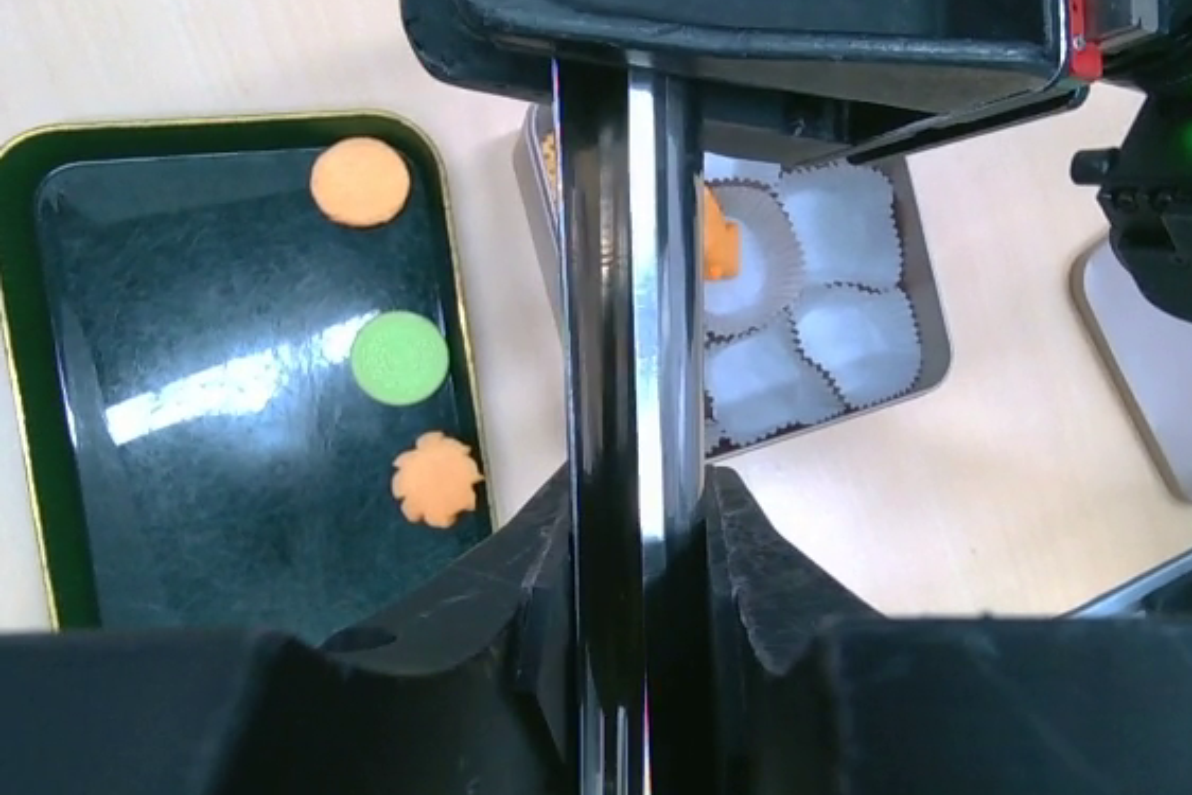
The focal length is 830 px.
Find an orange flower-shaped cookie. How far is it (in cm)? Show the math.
Position in the image: (435, 478)
Edge pixels: (426, 522), (447, 437)
Size in pixels = √((447 − 426)² + (522 − 437)²) = 88 px
Actual size ≈ 3.9 cm
Distance = focal length × actual size / size in pixels = 830 × 3.9 / 88 = 36.8 cm
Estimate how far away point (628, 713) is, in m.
0.11
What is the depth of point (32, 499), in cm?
32.7
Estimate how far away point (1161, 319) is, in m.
0.53
